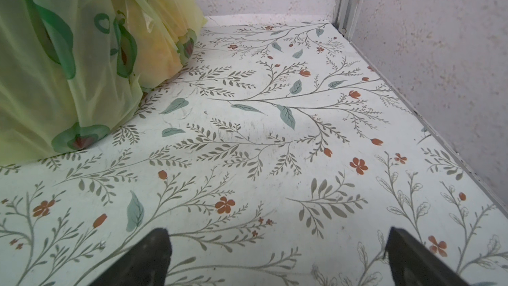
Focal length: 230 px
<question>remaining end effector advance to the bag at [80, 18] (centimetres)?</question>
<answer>11.5 centimetres or so.</answer>
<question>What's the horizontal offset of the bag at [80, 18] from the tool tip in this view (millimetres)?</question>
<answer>Looks like 149 millimetres left.</answer>
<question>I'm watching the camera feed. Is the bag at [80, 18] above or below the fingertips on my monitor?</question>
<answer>The bag at [80, 18] appears above the fingertips in the photo.</answer>
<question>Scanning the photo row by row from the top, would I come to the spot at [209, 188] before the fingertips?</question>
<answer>Yes.</answer>
